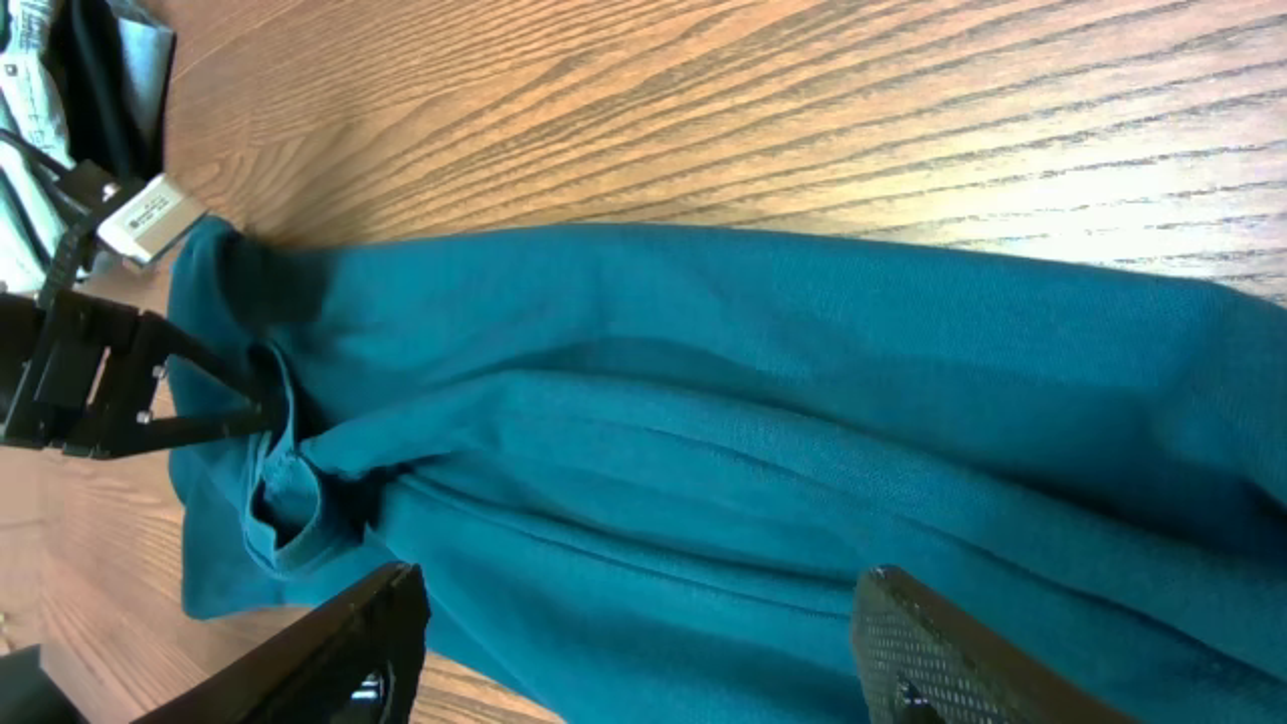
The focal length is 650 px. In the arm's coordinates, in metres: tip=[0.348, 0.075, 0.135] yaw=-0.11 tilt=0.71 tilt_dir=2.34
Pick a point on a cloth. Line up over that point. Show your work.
Cloth: at (654, 423)
Spot straight below the gripper: (864, 477)
Error right in the image: about -0.076 m
Error up in the image: about 0.012 m
Image right, in the arm's axes = (cos(yaw), sin(yaw)) = (cos(-0.11), sin(-0.11)) = (0.994, -0.110)
Image up, in the arm's axes = (-sin(yaw), cos(yaw)) = (0.110, 0.994)
Move = error right * image right + error up * image up = -0.076 * (0.994, -0.110) + 0.012 * (0.110, 0.994) = (-0.074, 0.020) m
Goal = tip + move = (0.348, 0.075) + (-0.074, 0.020) = (0.274, 0.095) m
Length of the move = sqrt((-0.074)^2 + 0.020^2) = 0.077 m
Lined up before moving (within 0.02 m)? 0.077 >= 0.02, so no
